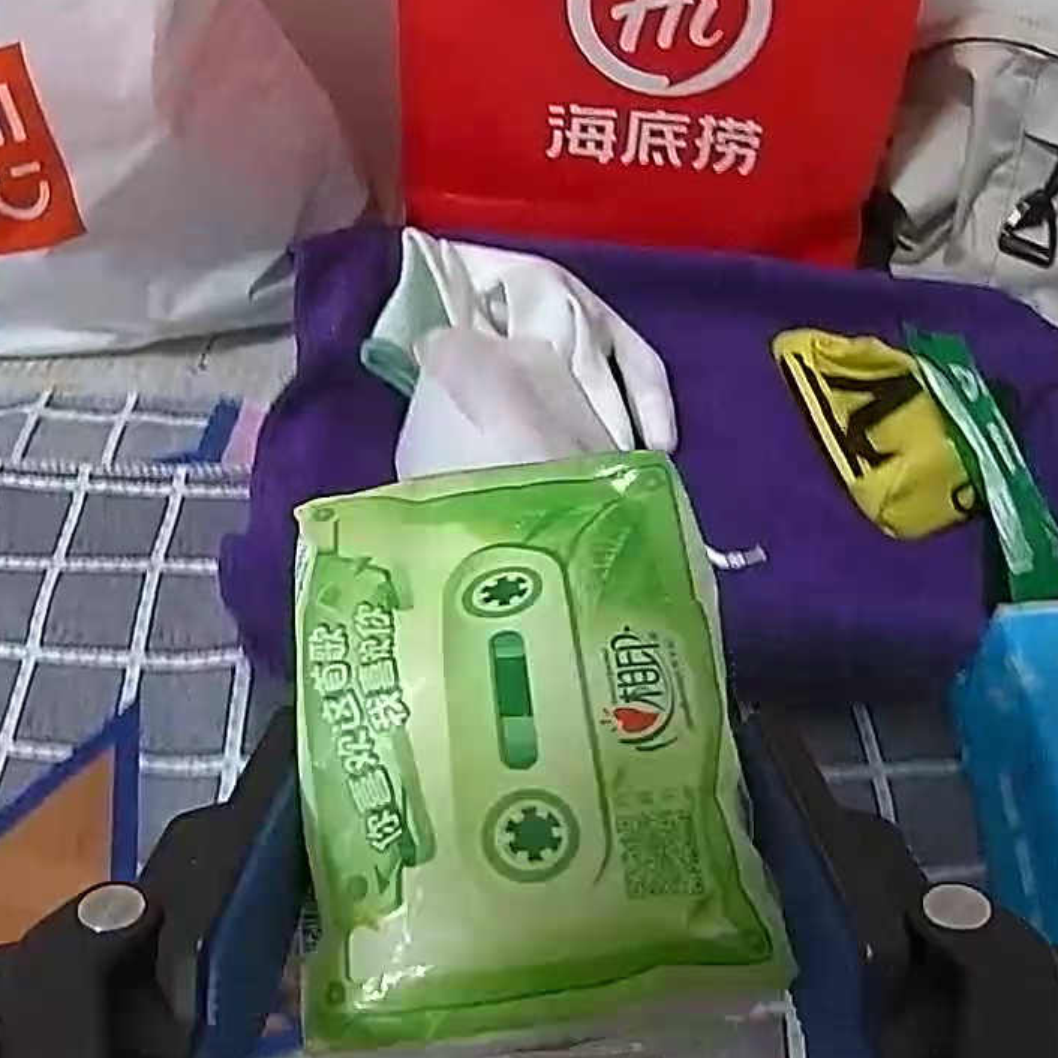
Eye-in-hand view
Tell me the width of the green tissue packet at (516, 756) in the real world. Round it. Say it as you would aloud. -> two inches
